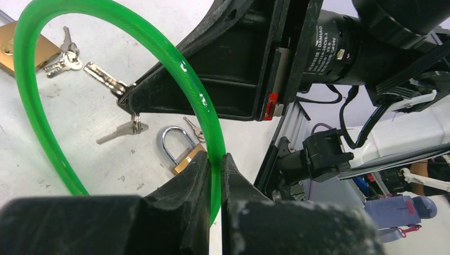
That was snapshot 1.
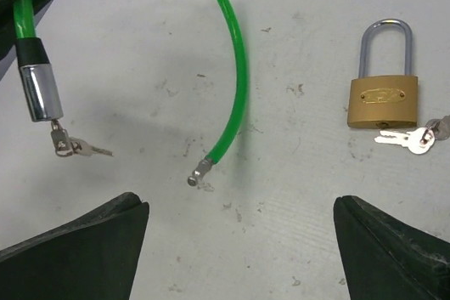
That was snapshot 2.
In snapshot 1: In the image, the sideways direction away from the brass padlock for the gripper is right.
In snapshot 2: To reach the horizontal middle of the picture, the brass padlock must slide left.
